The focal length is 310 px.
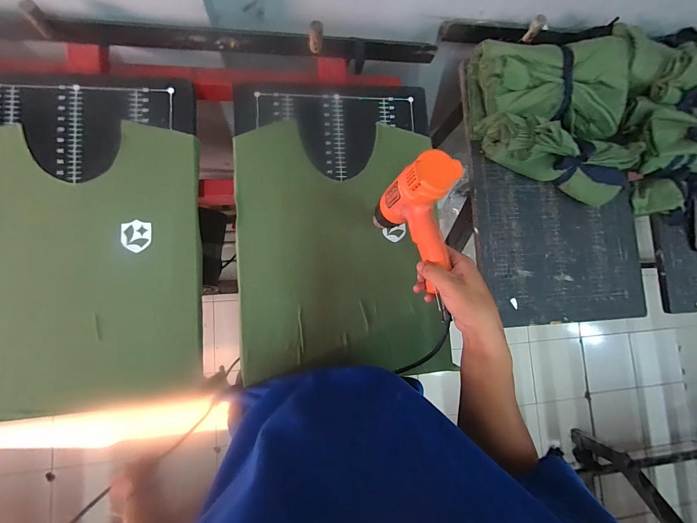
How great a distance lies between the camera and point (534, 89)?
603mm

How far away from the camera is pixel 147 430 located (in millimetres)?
1245

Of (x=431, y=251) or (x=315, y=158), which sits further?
(x=315, y=158)

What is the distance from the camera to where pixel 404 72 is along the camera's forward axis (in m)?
0.839

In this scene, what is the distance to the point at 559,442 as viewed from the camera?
1398 millimetres

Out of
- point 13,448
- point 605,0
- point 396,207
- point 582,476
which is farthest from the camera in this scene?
point 582,476

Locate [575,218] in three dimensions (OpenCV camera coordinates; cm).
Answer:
(50.1, -9.4, 67.4)

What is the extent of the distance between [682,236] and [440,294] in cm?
73.5

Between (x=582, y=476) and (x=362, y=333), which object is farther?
(x=582, y=476)

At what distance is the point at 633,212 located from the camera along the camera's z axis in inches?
27.67

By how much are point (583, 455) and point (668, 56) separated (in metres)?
1.551

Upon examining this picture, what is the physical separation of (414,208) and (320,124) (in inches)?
12.08

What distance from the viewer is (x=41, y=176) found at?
0.524m

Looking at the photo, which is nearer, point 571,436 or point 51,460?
point 51,460

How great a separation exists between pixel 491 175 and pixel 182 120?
63.0 centimetres

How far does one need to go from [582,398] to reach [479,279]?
5.162 ft

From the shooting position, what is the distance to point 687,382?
5.011 feet

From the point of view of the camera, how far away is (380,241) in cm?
60.9

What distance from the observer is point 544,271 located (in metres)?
0.654

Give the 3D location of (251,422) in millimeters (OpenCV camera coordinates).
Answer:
(-120, 198, 375)

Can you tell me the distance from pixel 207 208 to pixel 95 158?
36.3cm

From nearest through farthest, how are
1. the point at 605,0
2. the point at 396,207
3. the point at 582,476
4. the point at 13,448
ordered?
the point at 396,207 < the point at 605,0 < the point at 13,448 < the point at 582,476

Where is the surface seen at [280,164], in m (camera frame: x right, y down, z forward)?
(-0.131, -0.186, 0.589)
